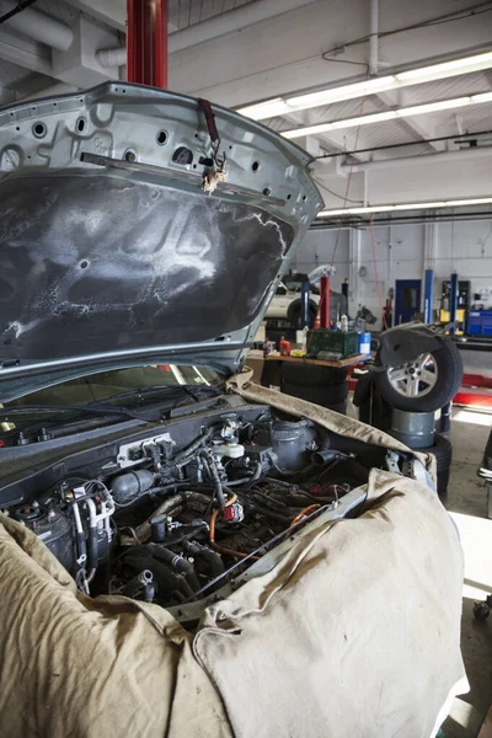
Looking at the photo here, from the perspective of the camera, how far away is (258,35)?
16.3 feet

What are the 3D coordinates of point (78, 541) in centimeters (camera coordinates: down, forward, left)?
(53, 161, 52)

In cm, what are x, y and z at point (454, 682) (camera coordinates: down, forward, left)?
(104, 174, -69)

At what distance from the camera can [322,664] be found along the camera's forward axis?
1231 mm

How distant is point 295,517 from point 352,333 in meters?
4.27

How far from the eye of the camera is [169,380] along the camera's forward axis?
2.78 metres

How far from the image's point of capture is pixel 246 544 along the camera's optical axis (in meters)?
1.92

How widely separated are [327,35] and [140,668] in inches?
202

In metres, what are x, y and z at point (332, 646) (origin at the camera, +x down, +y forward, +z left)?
(0.68, 1.27, -0.21)

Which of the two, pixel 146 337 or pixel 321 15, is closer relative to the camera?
pixel 146 337

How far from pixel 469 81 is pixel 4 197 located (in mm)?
6465

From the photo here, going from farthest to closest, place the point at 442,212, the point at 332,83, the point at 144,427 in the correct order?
the point at 442,212 > the point at 332,83 > the point at 144,427

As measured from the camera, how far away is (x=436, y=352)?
4434 mm

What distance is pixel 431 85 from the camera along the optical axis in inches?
242

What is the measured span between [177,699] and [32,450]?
41.6 inches

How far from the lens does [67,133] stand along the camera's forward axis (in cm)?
151

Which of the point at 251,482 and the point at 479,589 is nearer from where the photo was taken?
the point at 251,482

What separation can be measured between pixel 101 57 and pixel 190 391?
4.29 m

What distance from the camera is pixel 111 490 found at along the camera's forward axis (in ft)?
6.05

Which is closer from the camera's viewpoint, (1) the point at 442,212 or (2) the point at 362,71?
(2) the point at 362,71

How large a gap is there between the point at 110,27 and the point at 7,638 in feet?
18.8

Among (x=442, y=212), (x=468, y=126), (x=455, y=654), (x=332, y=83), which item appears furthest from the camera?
(x=442, y=212)

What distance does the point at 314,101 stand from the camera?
4.62 meters
